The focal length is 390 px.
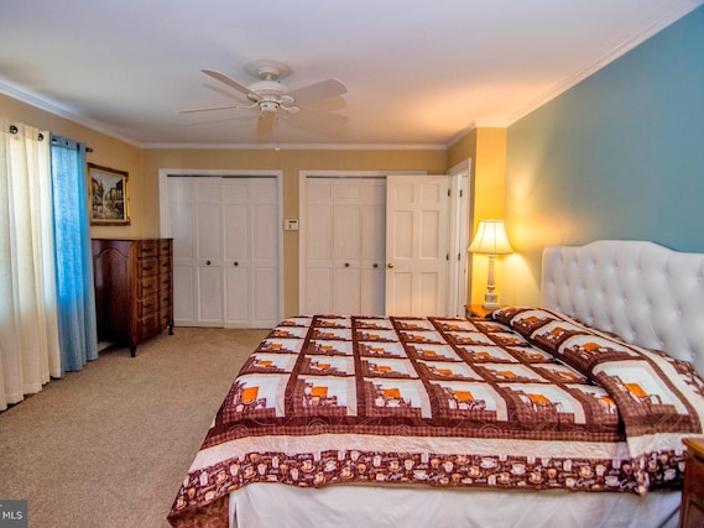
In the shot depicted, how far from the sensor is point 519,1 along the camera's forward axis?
5.82 feet

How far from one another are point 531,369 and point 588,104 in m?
1.72

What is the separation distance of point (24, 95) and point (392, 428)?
11.6 feet

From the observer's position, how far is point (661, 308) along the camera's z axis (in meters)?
1.85

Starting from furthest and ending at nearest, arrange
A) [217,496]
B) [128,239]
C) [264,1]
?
[128,239] → [264,1] → [217,496]

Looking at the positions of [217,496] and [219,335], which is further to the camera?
[219,335]

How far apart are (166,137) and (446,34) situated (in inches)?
137

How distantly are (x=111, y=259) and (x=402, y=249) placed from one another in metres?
3.02

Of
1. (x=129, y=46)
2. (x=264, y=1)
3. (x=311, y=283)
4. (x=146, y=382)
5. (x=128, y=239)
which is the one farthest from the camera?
(x=311, y=283)

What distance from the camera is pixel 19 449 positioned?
7.11ft

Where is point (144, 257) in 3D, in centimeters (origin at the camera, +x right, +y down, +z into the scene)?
(-211, -6, 385)

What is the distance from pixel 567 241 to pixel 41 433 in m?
3.62

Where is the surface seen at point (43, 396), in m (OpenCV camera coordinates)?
(-2.33, 1.00, 2.84)

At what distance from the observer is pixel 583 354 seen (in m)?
1.83

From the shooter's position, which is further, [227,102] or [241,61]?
[227,102]

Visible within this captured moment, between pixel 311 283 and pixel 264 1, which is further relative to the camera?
pixel 311 283

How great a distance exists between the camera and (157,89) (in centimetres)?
284

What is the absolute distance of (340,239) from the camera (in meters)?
4.79

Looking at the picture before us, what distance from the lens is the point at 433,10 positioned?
71.9 inches

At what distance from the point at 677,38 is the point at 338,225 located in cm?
342

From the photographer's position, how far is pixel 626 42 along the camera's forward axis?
2.11 metres

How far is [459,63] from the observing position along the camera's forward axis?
7.96 ft

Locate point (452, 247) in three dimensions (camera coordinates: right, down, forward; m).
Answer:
(1.13, -0.18, 4.43)
